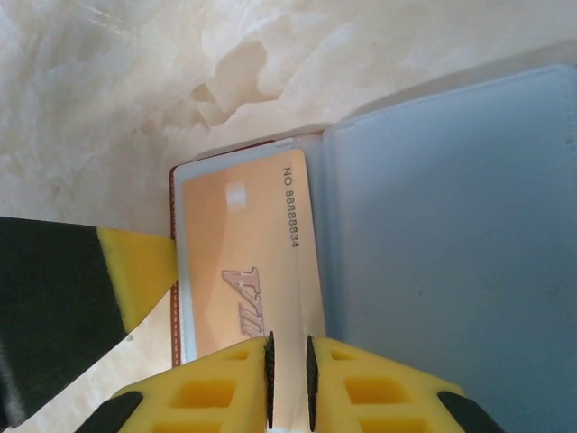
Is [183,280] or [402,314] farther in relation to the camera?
[183,280]

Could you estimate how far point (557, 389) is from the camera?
78 mm

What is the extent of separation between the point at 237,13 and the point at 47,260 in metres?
0.110

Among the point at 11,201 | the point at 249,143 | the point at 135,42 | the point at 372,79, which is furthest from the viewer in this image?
the point at 11,201

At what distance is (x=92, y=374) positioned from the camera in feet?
0.630

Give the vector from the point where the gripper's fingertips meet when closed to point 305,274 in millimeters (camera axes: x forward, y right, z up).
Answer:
(17, 4, 18)

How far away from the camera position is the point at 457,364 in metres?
0.090

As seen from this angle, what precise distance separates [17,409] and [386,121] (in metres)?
0.124

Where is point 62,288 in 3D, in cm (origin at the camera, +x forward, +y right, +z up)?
(9.8, -6.3, -1.9)

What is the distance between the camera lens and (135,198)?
17.1cm

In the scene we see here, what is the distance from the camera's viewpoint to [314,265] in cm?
10.9

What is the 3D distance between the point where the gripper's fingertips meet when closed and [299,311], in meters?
0.020

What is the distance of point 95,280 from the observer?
0.339 feet

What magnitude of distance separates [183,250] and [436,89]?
105 millimetres

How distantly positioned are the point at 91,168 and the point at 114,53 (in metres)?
0.062

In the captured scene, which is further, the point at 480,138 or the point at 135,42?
the point at 135,42

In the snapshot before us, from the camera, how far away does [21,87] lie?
9.69 inches

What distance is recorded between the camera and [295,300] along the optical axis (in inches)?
4.42

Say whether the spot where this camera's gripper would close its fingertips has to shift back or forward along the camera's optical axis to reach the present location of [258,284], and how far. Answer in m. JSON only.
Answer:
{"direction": "forward", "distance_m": 0.026}

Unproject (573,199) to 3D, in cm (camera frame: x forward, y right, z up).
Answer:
(7.8, 6.4, 0.5)

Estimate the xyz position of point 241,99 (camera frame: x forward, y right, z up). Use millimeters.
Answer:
(135, -18, 46)

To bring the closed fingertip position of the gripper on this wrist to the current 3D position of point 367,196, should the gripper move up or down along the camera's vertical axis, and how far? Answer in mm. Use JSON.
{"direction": "up", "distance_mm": 42}

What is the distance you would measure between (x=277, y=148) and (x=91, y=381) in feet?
0.561

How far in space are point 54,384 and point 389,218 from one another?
0.102 m

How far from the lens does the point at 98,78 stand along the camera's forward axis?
191 mm

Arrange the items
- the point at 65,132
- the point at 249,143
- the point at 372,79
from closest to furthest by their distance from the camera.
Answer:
the point at 372,79, the point at 249,143, the point at 65,132
